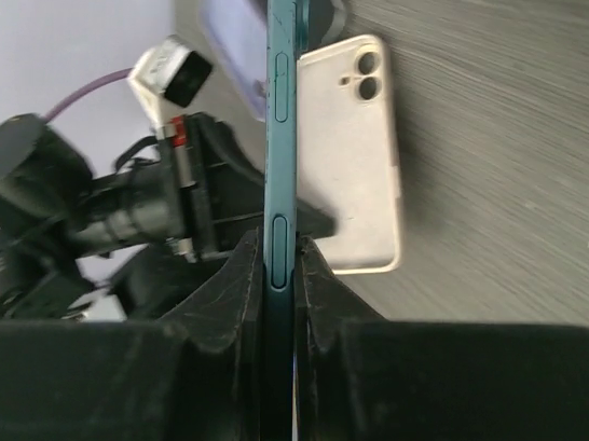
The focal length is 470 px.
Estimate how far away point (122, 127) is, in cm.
68.9
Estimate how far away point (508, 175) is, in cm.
25.2
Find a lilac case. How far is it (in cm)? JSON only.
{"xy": [231, 19], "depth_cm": 44.1}
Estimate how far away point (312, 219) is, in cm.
31.4
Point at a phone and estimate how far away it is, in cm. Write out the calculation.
Pixel: (348, 176)
Opposite edges: (336, 44), (357, 273)
Span in the image = √((357 - 336)² + (273 - 44)²) = 230 px
Actual span ≈ 15.9 cm
Distance = focal length × actual span / span in the image = 470 × 15.9 / 230 = 32.5 cm
